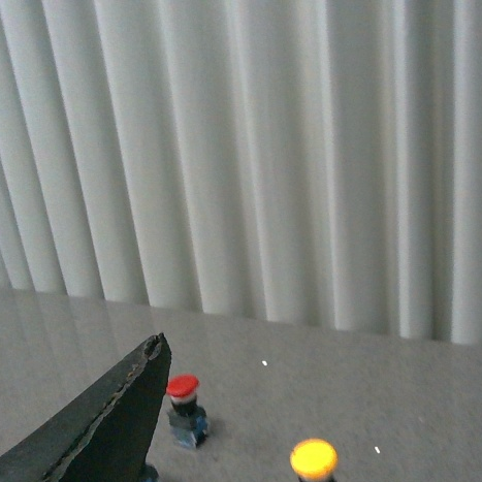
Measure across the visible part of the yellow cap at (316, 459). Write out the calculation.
True span ≈ 3.8 cm
Endpoints: (290, 459), (336, 459)
Span in pixels = 336 - 290 = 46 px
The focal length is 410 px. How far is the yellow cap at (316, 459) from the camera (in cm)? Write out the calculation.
Depth = focal length * true span / span in pixels = 410 * 3.8 / 46 = 33.9 cm
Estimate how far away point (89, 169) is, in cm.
82.7
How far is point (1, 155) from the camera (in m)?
0.896
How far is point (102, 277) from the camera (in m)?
0.906
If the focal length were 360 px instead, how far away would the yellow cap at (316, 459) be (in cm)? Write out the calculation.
Depth = focal length * true span / span in pixels = 360 * 3.8 / 46 = 29.7 cm
